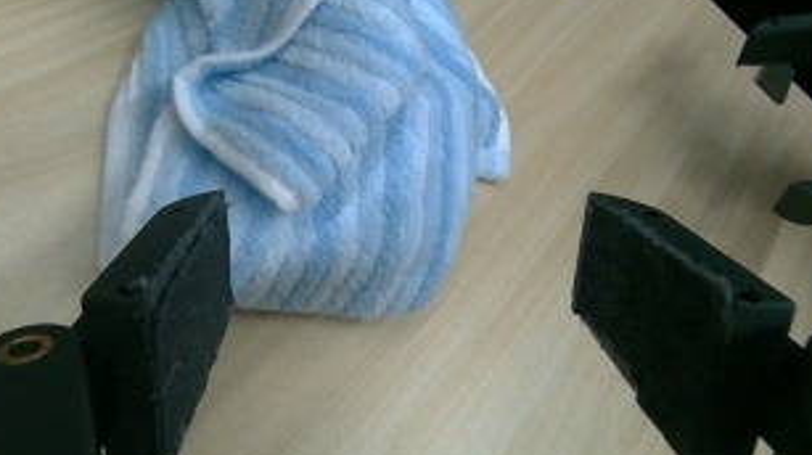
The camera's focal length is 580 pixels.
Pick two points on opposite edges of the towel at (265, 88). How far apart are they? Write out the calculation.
Physical size ≈ 13.9 cm
Opposite edges: (128, 77), (502, 108)
Apparent size = √((502 - 128)² + (108 - 77)²) = 375 px
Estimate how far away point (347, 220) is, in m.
0.157
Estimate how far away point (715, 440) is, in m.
0.072
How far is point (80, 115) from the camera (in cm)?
17.6
